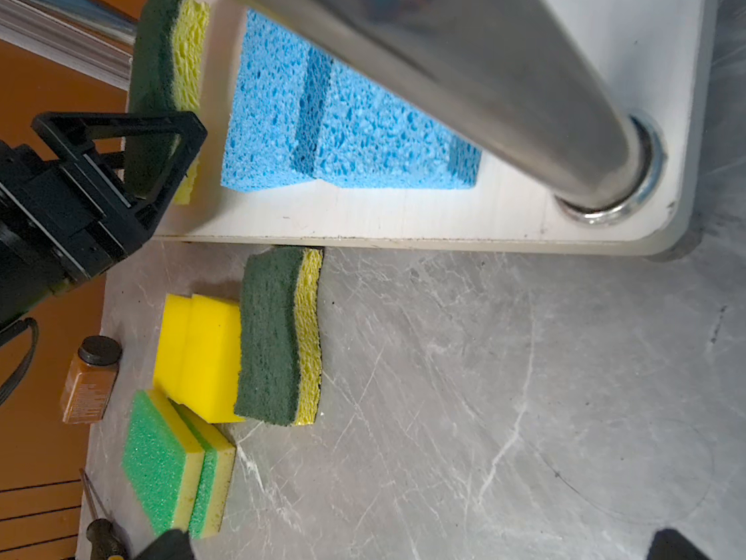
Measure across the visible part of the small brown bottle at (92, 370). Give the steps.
Actual size ≈ 11.4 cm
Endpoints: (79, 424), (102, 335)
Size in pixels = √((102 − 79)² + (424 − 335)²) = 92 px
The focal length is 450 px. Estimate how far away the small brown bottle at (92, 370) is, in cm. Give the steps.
Distance = focal length × actual size / size in pixels = 450 × 11.4 / 92 = 55.8 cm
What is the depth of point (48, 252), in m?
0.221
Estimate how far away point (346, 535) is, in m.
0.269
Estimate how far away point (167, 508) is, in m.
0.345
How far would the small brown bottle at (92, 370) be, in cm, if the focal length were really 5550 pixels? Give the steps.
Distance = focal length × actual size / size in pixels = 5550 × 11.4 / 92 = 687.7 cm
